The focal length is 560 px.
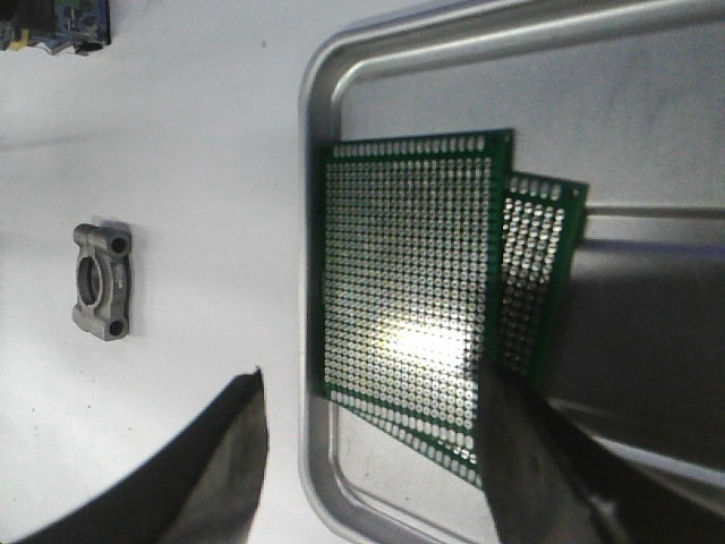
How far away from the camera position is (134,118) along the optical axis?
257 millimetres

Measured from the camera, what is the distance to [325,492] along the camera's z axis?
0.584 ft

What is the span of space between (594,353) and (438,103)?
0.072 m

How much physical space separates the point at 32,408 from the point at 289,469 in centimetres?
26.3

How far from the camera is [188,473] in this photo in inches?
3.06

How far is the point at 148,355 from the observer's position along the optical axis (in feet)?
0.865

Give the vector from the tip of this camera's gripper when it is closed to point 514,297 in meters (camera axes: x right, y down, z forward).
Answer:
(0.034, -0.023, 0.017)

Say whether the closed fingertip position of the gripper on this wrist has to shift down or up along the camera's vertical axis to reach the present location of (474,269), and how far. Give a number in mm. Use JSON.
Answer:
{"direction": "up", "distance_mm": 29}

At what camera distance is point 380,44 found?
0.502ft

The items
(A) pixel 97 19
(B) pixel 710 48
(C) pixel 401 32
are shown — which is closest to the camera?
(B) pixel 710 48

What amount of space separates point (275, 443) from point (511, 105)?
14.3 cm

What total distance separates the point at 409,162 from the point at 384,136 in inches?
0.49

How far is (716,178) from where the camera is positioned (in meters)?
0.106

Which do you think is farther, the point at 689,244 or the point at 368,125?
the point at 368,125

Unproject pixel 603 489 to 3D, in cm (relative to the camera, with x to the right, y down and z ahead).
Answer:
(3.1, 2.9, 7.1)

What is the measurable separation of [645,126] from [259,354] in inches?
5.78

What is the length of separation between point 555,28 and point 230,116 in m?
0.125

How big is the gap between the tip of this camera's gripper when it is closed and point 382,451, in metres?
0.057

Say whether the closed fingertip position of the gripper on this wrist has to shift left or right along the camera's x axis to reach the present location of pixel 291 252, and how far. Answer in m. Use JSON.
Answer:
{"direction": "left", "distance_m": 0.026}

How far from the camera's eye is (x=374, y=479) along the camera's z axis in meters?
0.170

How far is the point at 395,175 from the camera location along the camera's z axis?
0.510 feet

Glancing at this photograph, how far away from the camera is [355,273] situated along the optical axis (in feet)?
0.554

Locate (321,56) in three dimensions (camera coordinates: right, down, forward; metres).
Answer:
(-0.011, -0.059, 0.162)

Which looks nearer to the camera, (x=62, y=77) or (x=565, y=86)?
(x=565, y=86)

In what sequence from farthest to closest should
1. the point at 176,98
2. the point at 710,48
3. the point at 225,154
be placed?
the point at 176,98, the point at 225,154, the point at 710,48

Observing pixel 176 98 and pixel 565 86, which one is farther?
pixel 176 98

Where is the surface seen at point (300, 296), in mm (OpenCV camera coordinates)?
(-19, 12, 177)
